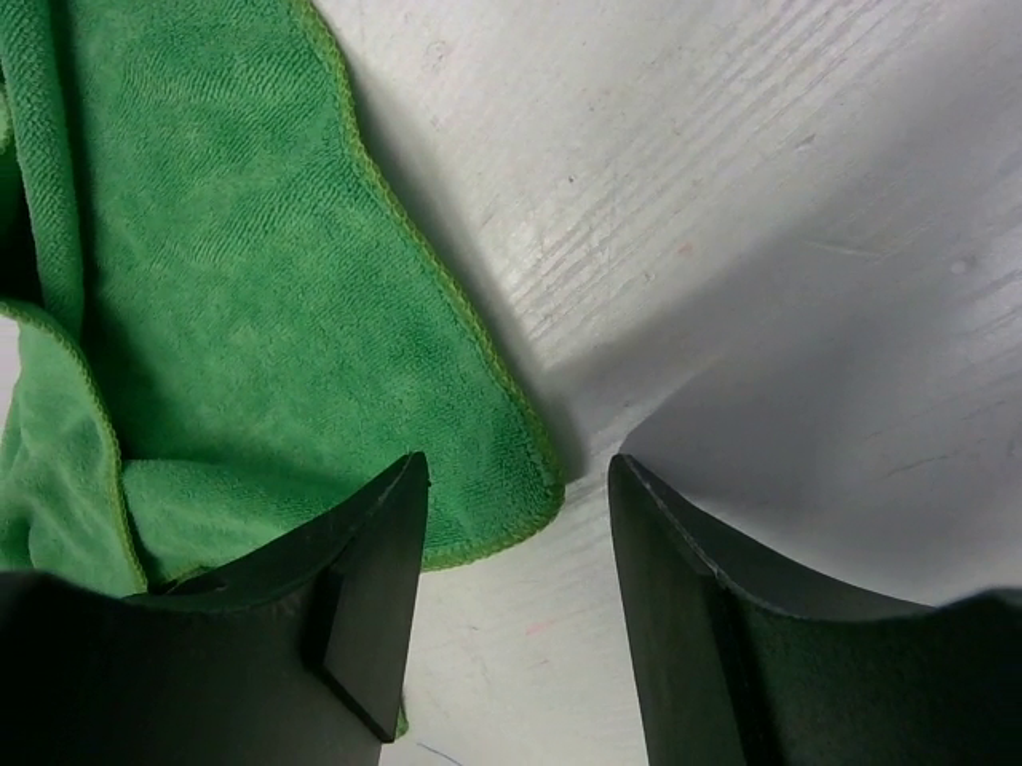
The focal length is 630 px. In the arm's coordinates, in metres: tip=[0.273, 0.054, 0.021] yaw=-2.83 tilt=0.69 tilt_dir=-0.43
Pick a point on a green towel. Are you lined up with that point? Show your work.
Green towel: pixel (246, 334)
Where the gripper would land if lowered straight down: (533, 455)
Error right in the image ≈ -0.106 m
Error up in the image ≈ 0.012 m
Image right, in the arm's axes = (cos(yaw), sin(yaw)) = (cos(-2.83), sin(-2.83)) = (-0.952, -0.307)
Image up, in the arm's axes = (-sin(yaw), cos(yaw)) = (0.307, -0.952)
Move = error right × image right + error up × image up = -0.106 × (-0.952, -0.307) + 0.012 × (0.307, -0.952) = (0.105, 0.021) m
Goal = tip + move = (0.273, 0.054) + (0.105, 0.021) = (0.378, 0.075) m
Length of the move = √(0.105² + 0.021²) = 0.107 m
Lined up (within 0.02 m)? 0.107 ≥ 0.02, so no
